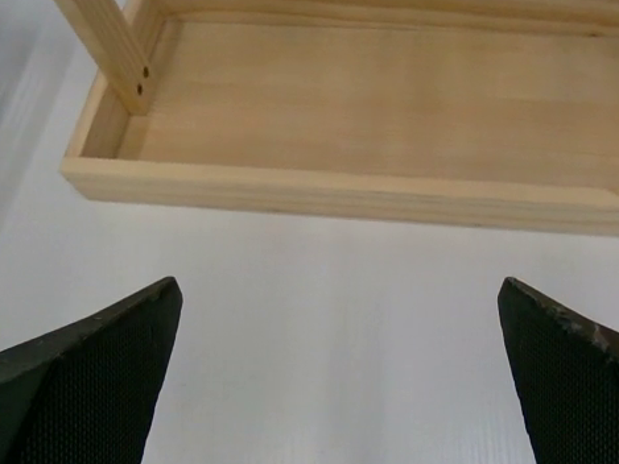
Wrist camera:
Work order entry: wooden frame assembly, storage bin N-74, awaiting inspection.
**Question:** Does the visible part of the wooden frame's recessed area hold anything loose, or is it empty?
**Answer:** The visible part of the recessed area is empty.

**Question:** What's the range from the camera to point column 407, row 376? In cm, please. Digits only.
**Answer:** 38.5

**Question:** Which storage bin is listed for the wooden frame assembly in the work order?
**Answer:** Bin N-74

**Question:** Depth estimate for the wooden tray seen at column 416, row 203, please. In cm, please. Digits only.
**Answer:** 40.6

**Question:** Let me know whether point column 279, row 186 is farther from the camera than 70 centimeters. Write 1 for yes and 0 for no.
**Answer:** 0

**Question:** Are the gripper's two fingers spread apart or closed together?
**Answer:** The gripper is open, with its fingers spread wide apart.

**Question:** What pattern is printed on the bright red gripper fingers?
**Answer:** The gripper fingers are not red; they are black with a fine ridged texture.

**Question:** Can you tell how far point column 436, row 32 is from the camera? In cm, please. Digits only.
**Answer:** 51.8

